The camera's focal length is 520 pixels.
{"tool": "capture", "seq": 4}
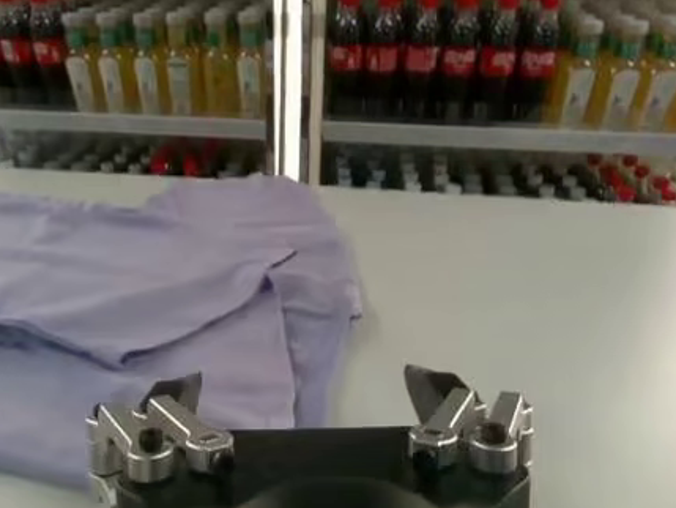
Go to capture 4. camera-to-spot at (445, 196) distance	55.1 cm.
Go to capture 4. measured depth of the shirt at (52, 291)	35.6 cm.
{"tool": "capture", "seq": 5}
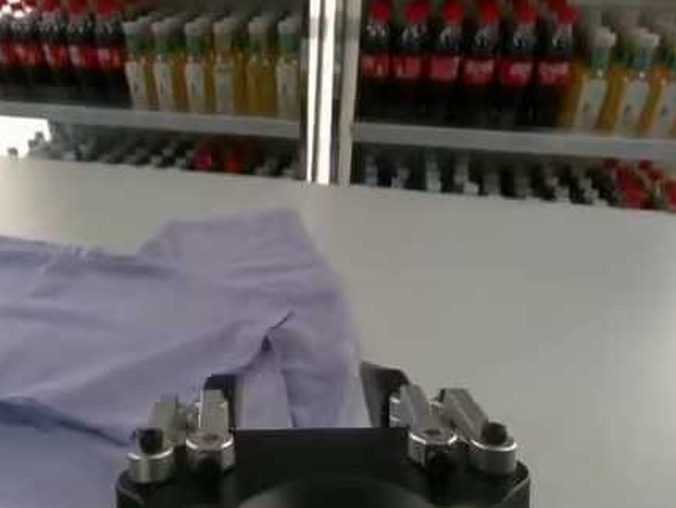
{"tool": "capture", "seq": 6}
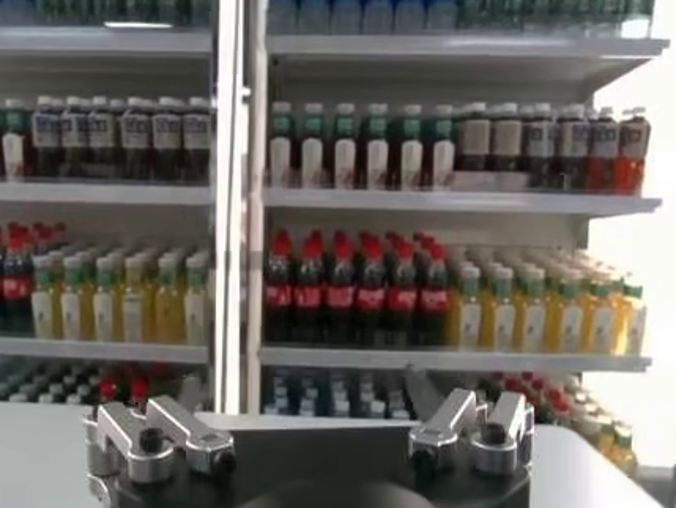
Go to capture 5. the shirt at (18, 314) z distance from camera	39.9 cm.
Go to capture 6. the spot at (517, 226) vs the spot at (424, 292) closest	The spot at (424, 292).
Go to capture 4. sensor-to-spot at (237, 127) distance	103.1 cm.
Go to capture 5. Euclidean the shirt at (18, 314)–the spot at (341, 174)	88.8 cm.
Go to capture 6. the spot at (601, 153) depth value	121.0 cm.
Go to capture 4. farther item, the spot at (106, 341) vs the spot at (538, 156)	The spot at (538, 156).
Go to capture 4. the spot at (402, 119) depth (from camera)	105.3 cm.
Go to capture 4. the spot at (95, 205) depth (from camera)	46.2 cm.
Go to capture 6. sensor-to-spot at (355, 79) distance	139.1 cm.
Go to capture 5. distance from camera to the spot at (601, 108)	109.3 cm.
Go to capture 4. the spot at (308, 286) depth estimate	37.5 cm.
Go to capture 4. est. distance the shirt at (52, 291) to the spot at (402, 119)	82.7 cm.
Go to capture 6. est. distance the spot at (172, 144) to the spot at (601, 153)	96.9 cm.
